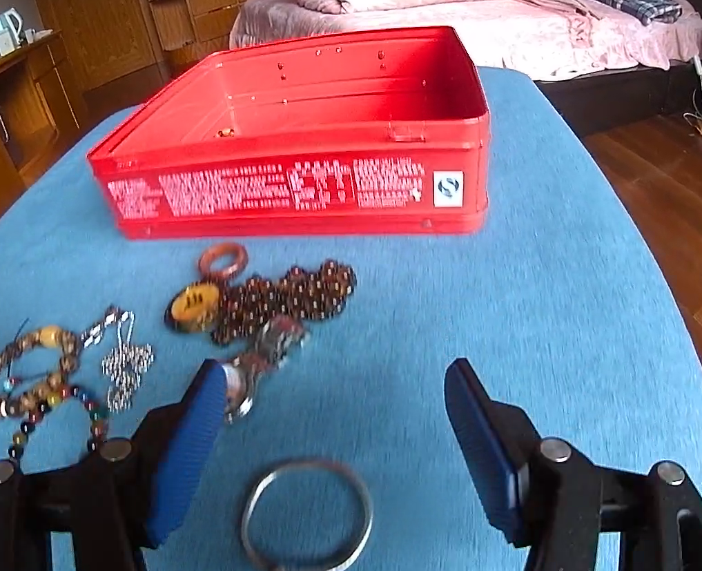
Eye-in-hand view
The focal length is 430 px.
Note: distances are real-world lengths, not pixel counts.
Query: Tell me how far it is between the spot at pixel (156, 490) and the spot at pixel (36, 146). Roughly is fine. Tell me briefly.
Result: approx 186 cm
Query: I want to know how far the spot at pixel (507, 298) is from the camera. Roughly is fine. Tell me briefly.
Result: 19 cm or so.
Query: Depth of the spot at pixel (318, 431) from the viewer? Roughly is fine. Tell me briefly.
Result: Roughly 16 cm.
